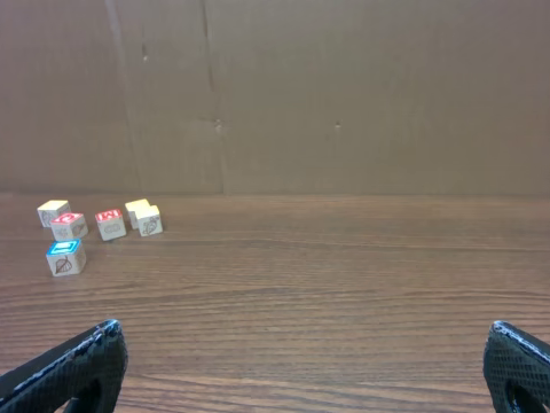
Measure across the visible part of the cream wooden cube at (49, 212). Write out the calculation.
Physical size ≈ 4.2 cm
Endpoints: (40, 220), (64, 201)
Apparent size = √((64 - 40)² + (220 - 201)²) = 31 px
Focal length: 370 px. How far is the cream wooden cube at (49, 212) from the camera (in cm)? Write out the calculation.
Depth = focal length × physical size / apparent size = 370 × 4.2 / 31 = 50.1 cm
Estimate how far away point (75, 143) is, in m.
0.633
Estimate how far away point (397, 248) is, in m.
0.482
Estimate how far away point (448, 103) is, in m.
0.567
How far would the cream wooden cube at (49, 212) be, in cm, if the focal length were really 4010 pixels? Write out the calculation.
Depth = focal length × physical size / apparent size = 4010 × 4.2 / 31 = 543.3 cm
